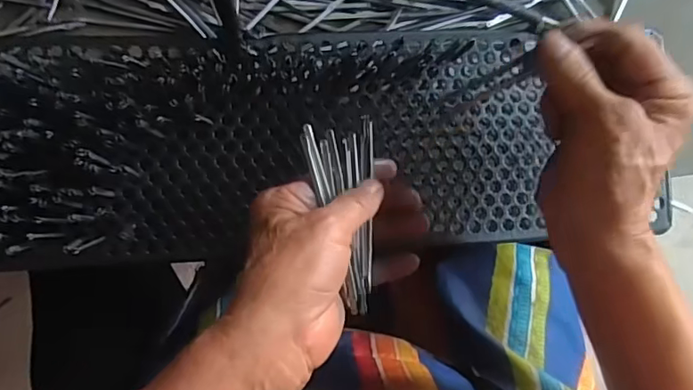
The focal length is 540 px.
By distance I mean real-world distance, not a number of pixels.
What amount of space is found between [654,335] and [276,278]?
0.641 ft

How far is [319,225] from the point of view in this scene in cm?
27.3

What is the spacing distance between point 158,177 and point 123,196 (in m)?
0.03

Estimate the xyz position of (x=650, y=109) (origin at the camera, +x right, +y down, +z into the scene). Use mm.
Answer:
(152, -43, 270)

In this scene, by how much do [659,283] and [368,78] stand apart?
207 mm

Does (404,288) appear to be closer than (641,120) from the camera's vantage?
No

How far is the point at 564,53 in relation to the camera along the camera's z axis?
10.75 inches

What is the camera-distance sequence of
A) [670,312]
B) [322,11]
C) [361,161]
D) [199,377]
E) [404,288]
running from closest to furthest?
[199,377] → [670,312] → [361,161] → [322,11] → [404,288]

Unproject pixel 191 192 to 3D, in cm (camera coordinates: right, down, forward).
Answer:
(-10.1, -0.1, 35.3)

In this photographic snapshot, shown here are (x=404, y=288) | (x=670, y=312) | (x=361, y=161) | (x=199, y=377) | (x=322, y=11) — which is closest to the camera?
(x=199, y=377)

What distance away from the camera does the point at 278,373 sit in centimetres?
25.7

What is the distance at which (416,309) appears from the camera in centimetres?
47.2

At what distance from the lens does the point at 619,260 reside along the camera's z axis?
0.902 feet

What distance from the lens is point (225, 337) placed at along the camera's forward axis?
250 millimetres

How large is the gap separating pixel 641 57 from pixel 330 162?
171 millimetres

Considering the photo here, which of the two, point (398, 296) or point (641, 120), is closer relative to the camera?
point (641, 120)

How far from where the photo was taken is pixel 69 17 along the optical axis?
425 millimetres

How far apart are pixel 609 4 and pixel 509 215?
0.23 metres

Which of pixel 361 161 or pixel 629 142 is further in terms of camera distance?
pixel 361 161

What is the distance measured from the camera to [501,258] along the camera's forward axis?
47.0 centimetres

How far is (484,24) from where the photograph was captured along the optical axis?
448 mm

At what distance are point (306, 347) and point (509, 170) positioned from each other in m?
0.20

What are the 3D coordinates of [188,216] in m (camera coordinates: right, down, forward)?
(-0.104, 0.014, 0.354)
